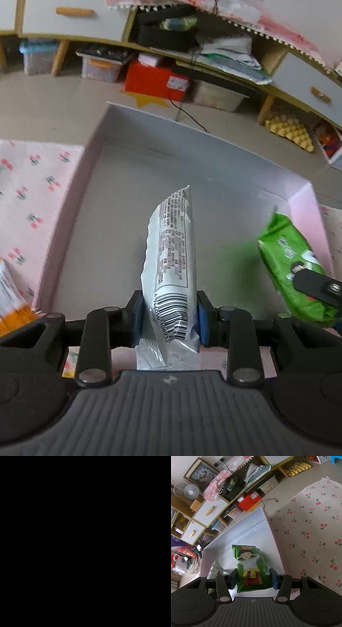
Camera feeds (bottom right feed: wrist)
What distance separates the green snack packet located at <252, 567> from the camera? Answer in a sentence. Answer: That's 12.8 cm.
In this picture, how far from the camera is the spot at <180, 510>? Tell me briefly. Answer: 76.0 cm or so.
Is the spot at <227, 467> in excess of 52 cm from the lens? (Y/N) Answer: Y
